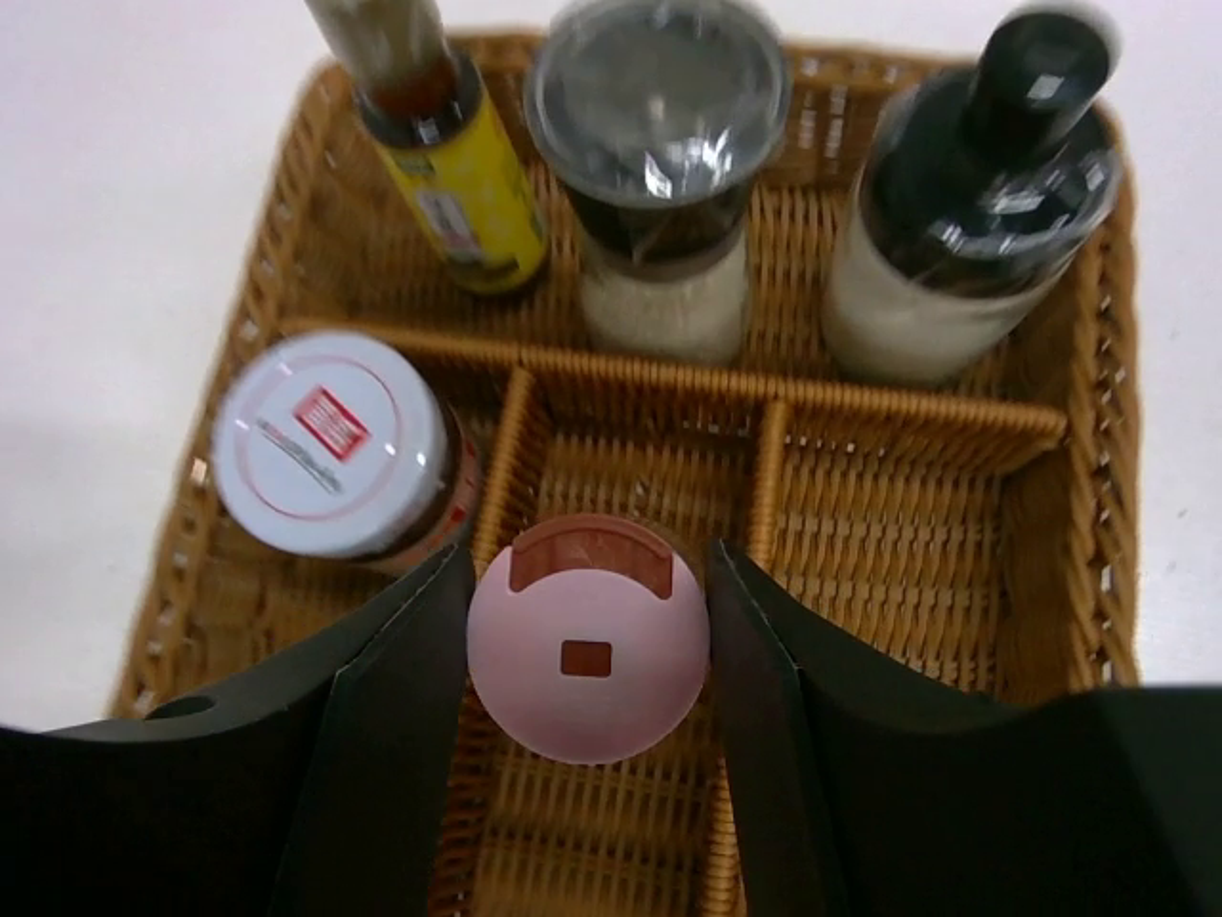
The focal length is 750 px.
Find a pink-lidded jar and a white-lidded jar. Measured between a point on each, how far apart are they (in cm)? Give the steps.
Pink-lidded jar: pixel (587, 669), depth ≈ 14.0 cm
White-lidded jar: pixel (329, 442), depth ≈ 19.9 cm
Difference in the image plane ≈ 8.3 cm
Depth difference = 19.9 − 14.0 = 5.9 cm
Total distance = √(difference in the image plane² + depth difference²) = √(8.3² + 5.9²) = 10.2 cm
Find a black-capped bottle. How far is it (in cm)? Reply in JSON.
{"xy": [993, 170], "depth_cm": 17.4}
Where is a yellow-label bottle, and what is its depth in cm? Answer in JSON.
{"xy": [459, 184], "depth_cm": 23.0}
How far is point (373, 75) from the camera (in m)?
0.19
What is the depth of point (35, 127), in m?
0.37
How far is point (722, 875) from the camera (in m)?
0.20
